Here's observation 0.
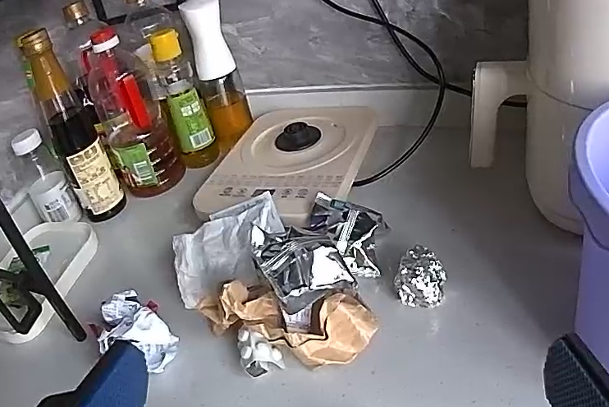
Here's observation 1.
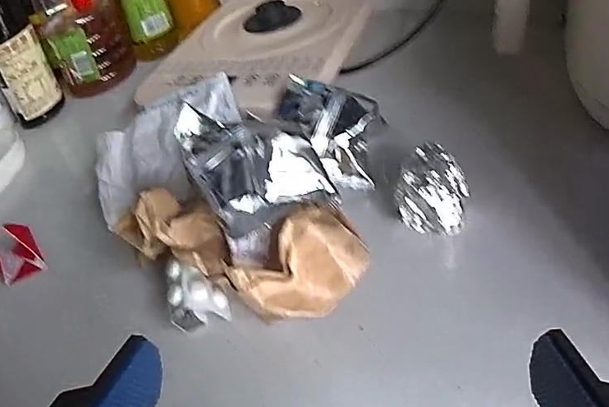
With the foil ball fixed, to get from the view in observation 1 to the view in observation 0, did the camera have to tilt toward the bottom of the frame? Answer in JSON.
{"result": "no"}

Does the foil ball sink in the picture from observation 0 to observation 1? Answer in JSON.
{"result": "no"}

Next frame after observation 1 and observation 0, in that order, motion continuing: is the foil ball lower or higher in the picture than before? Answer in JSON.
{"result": "lower"}

